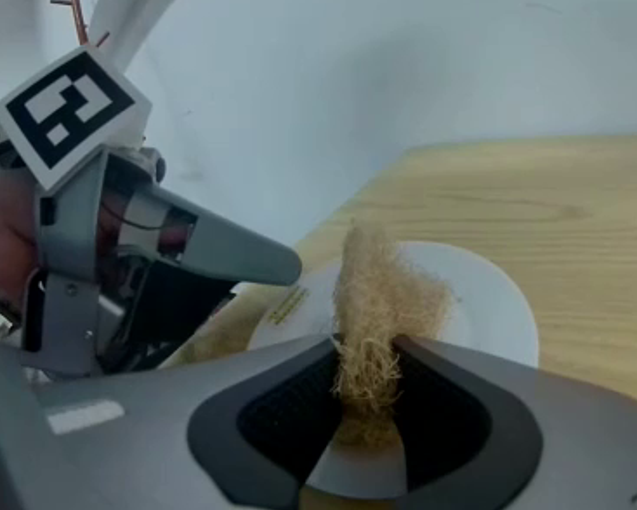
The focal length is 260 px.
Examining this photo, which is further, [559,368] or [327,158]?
[327,158]

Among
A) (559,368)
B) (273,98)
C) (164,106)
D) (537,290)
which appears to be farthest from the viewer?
(164,106)

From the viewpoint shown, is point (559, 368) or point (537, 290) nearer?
point (559, 368)

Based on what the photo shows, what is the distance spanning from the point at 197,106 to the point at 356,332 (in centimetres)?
88.8

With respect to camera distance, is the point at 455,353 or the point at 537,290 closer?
the point at 455,353

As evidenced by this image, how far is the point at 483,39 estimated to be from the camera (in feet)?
0.83

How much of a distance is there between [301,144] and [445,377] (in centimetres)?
59.1

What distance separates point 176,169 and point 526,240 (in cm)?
122.6

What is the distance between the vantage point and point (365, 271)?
0.11 metres

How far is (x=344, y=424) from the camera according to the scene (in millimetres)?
103

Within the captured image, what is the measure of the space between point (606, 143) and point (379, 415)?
1.338ft

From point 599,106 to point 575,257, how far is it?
31.7cm

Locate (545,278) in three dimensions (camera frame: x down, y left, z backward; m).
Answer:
(0.019, -0.131, -0.120)

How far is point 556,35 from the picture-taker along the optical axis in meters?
0.18

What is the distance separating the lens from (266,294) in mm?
218

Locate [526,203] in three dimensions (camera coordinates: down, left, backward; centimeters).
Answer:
(-3.9, -17.8, -17.9)

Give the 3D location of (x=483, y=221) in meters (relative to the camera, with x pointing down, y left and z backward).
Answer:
(-0.025, -0.135, -0.187)

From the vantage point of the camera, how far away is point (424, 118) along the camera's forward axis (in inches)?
15.09

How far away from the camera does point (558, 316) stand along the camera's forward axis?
0.328 ft

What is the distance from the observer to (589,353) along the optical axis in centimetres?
7.9

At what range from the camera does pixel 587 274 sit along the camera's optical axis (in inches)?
4.12

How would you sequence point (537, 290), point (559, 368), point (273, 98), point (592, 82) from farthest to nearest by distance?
point (273, 98)
point (592, 82)
point (537, 290)
point (559, 368)

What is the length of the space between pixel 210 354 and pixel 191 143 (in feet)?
2.94
